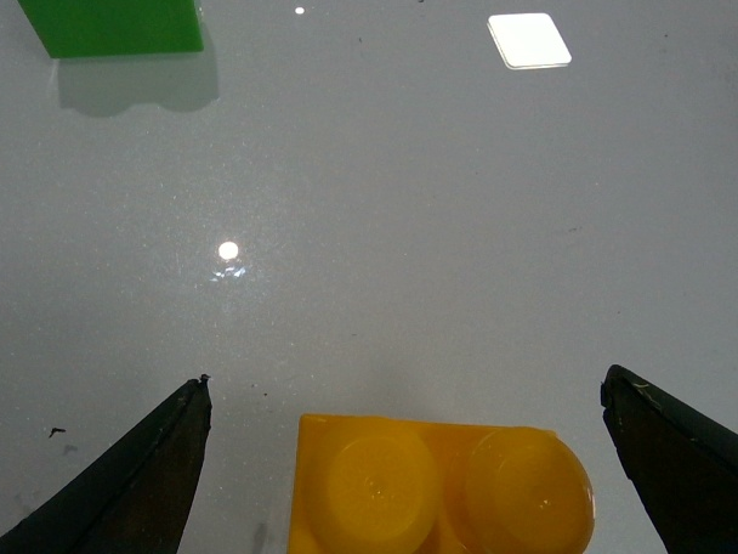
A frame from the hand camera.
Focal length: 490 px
Operator: Sideways distance, fingertips to the yellow block at (444,487)? Report lengths in mm. Roughly is fine.
Robot: Right 11 mm.
Operator: how far up or down should you move the gripper, in its own frame, to line up on the yellow block at (444,487)? Report lengths in mm. Roughly is fine.
Robot: Down 20 mm.
Operator: distance camera the yellow block at (444,487)
Report lengths in mm. Roughly is fine.
Robot: 100 mm.
